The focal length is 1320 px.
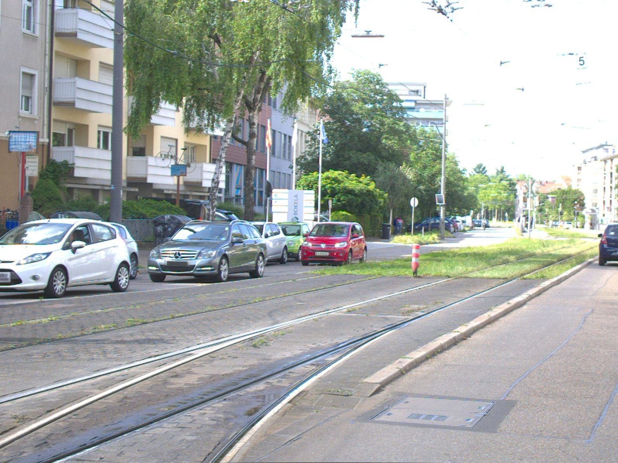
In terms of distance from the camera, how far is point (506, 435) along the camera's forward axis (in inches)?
378

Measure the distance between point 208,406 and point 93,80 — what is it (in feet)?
150

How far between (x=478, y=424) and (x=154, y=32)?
1314 inches

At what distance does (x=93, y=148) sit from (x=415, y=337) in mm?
40388

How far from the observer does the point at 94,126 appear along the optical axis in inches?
2291

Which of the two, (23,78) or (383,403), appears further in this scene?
(23,78)

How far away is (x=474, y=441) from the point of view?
919 centimetres

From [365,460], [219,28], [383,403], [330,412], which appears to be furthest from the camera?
[219,28]

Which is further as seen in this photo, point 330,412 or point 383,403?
point 383,403

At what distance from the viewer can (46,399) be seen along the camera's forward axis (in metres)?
10.4

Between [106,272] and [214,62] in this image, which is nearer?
[106,272]

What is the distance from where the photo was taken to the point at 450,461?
8.42 metres

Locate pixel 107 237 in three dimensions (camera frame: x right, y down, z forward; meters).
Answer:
(-3.85, 0.11, 25.32)

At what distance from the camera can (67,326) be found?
55.1 ft

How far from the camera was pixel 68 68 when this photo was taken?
185 feet

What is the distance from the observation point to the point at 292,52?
40813 mm

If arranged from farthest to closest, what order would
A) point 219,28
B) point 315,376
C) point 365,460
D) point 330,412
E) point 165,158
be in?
point 165,158 → point 219,28 → point 315,376 → point 330,412 → point 365,460

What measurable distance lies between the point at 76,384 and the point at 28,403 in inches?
48.0

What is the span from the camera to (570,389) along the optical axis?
12086 mm

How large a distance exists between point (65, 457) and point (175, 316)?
411 inches

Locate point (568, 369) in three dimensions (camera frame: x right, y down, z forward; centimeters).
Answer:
(265, 140, 1349)

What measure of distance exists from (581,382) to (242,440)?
4709mm

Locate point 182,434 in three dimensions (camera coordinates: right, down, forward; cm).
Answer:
(-86, 136, 894)
